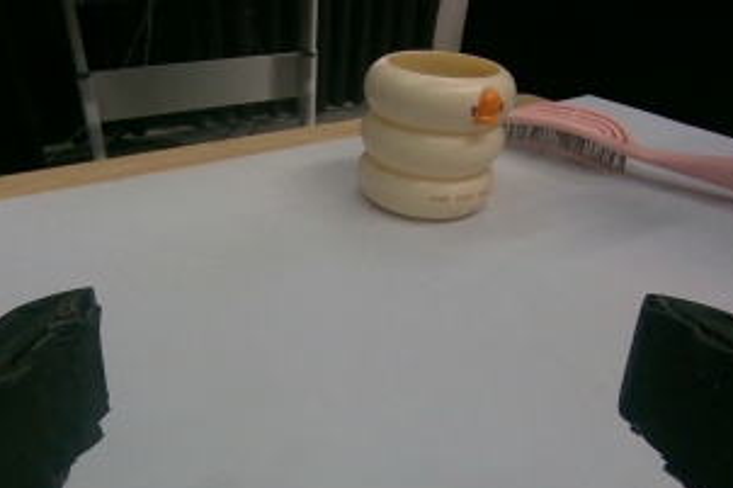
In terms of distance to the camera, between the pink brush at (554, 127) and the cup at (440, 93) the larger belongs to the pink brush.
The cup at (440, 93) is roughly 9.7 cm across.
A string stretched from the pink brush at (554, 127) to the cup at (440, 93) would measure 21.2 cm.
